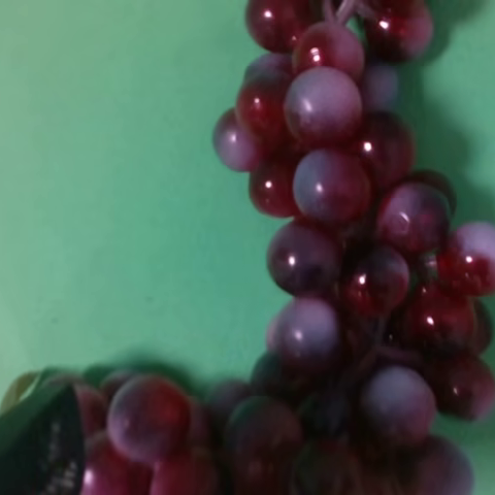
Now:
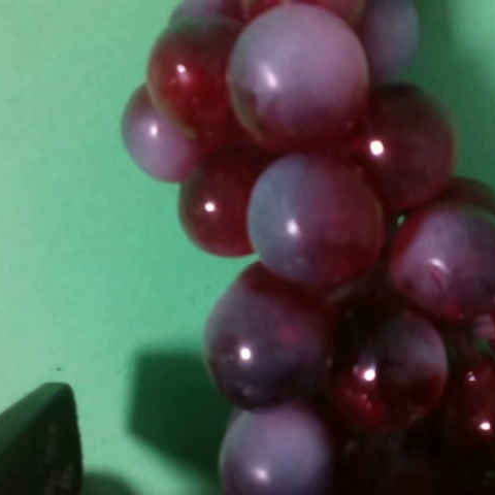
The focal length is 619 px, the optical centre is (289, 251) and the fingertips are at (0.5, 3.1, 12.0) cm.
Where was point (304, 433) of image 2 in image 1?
[323, 312]
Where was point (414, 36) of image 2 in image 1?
[394, 88]
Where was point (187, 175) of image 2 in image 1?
[254, 166]
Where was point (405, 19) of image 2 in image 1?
[389, 78]
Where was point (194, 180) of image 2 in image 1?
[259, 169]
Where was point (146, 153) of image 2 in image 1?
[229, 153]
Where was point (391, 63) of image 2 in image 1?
[378, 102]
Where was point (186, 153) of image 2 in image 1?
[254, 152]
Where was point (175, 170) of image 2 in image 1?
[247, 163]
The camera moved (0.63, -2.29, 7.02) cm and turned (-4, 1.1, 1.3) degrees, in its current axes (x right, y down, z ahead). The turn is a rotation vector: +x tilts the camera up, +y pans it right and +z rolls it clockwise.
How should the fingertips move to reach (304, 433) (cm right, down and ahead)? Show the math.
Match in image 1: (323, 312)
Lens distortion: small
Corrected for the turn = (323, 312) rotated by (4, -1.1, -1.3) degrees = (312, 268)
Shift in y = 268 - 433 = -165 px
Pixels from centre = 268 - 251 = 17 px
Depth = (focal length · move down - pixels from centre · move ahead) / shift = (619 · (-2.29) - 17 · 7.02) / (-165) = (-1417.51 - 119.34) / (-165) = -1536.85 / (-165) = 9.3 cm
Right of the camera = (x - centre x) · depth / focal length = (304 - 289) · 9.3 / 619 = 0.2 cm
Down from the camera = (y - centre y) · depth / focal length = (433 - 251) · 9.3 / 619 = 2.7 cm
From the fingertips = (right, down, depth) - fingertips = (0.2, 2.7, 9.3) - (0.5, 3.1, 12.0) = (-0.3, -0.4, -2.7) cm
Between the fingers? maybe
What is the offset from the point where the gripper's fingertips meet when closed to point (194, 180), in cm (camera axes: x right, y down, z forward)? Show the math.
Match in image 1: (259, 169)
Lens distortion: small
Corrected for the turn = (259, 169) rotated by (4, -1.1, -1.3) degrees = (244, 125)
Shift in y = 125 - 180 = -55 px
Pixels from centre = 125 - 251 = -126 px
Depth = (focal length · move down - pixels from centre · move ahead) / shift = (619 · (-2.29) - (-126) · 7.02) / (-55) = (-1417.51 - (-884.52)) / (-55) = -532.99 / (-55) = 9.7 cm
Right of the camera = (x - centre x) · depth / focal length = (194 - 289) · 9.7 / 619 = -1.5 cm
Down from the camera = (y - centre y) · depth / focal length = (180 - 251) · 9.7 / 619 = -1.1 cm
From the fingertips = (right, down, depth) - fingertips = (-1.5, -1.1, 9.7) - (0.5, 3.1, 12.0) = (-2.0, -4.2, -2.3) cm
Between the fingers? no
